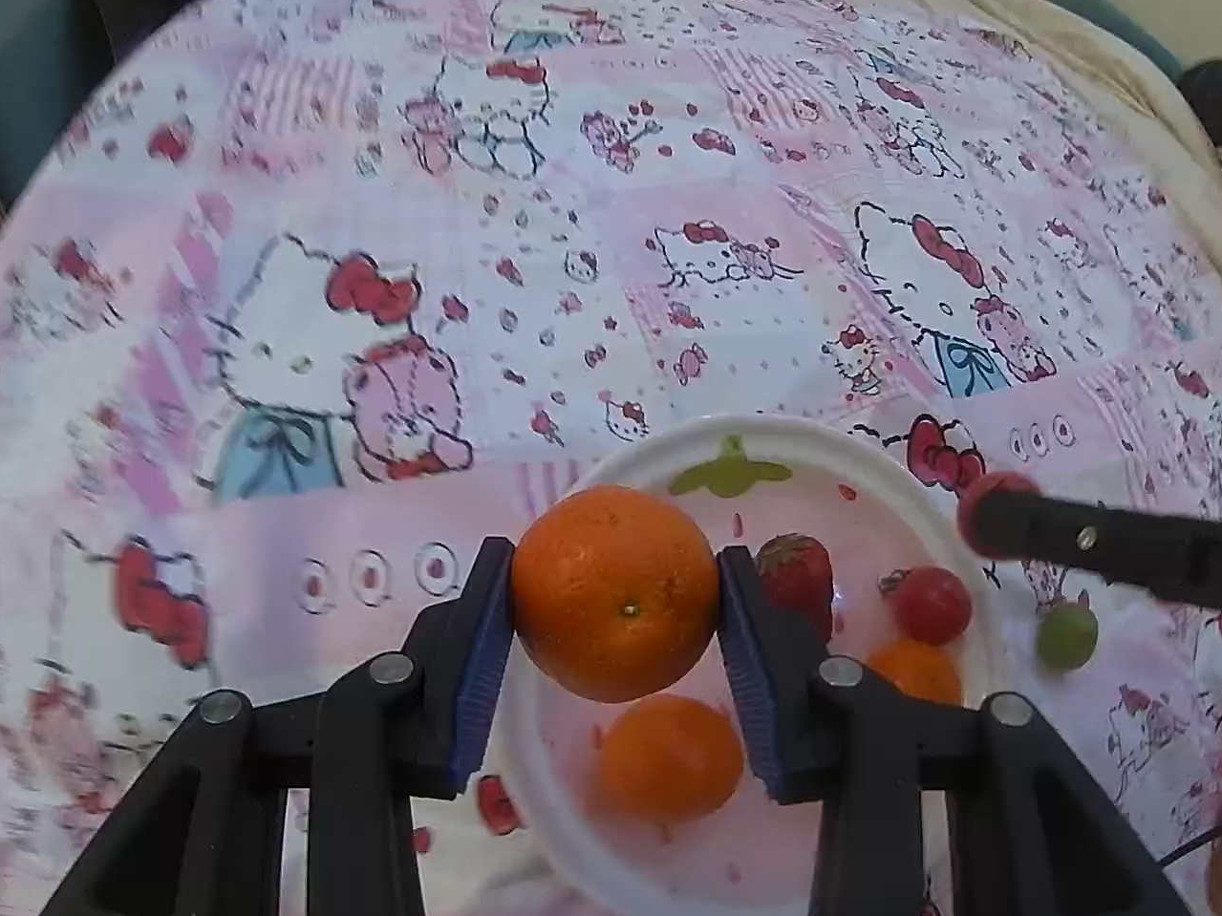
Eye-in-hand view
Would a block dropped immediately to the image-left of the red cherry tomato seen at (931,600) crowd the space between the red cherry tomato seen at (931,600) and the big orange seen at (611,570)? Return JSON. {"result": "yes"}
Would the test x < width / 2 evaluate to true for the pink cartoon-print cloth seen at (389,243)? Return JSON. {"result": "yes"}
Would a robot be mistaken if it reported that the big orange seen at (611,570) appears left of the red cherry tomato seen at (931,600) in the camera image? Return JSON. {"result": "no"}
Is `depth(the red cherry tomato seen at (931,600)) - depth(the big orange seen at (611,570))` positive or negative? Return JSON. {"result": "positive"}
